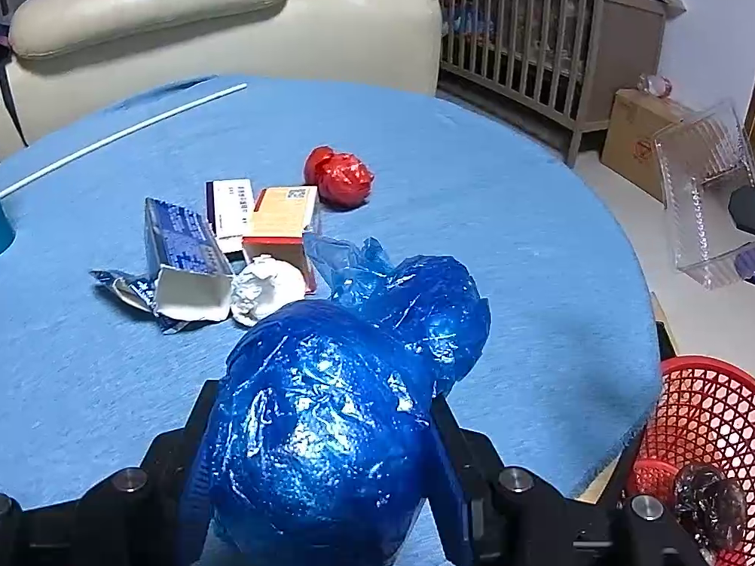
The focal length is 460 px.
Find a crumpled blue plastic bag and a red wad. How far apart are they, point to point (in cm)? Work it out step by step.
Crumpled blue plastic bag: pixel (318, 435), depth ≈ 8.9 cm
Red wad: pixel (338, 177), depth ≈ 41.0 cm
Offset across the image ≈ 12.0 cm
Depth offset = 41.0 - 8.9 = 32.1 cm
Distance = sqrt(offset across the image^2 + depth offset^2) = sqrt(12.0^2 + 32.1^2) = 34.3 cm
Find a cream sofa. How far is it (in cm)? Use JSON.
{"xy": [167, 13], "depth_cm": 67.5}
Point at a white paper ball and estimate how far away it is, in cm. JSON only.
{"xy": [265, 289], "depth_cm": 30.5}
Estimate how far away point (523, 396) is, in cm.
26.3
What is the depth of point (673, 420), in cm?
35.1
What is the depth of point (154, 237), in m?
0.29
